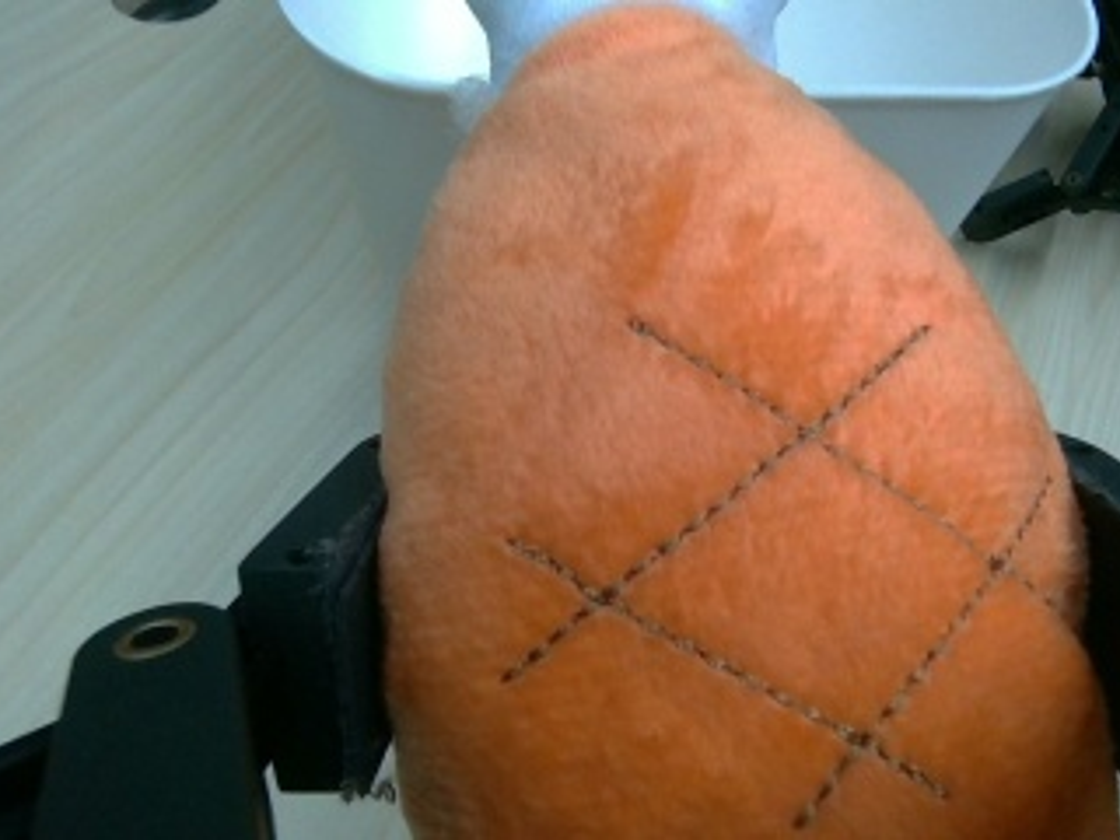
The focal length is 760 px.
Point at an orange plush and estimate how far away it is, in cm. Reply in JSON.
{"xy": [736, 540], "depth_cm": 6.4}
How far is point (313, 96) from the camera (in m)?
0.334
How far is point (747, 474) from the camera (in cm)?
6.5
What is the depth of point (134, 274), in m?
0.285
